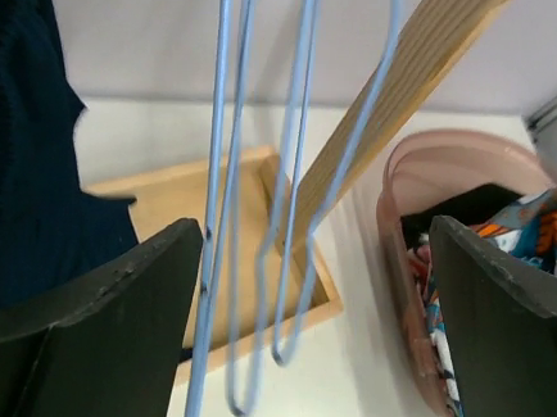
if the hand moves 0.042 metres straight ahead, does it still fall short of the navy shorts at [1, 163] Yes
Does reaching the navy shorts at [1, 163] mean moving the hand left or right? Left
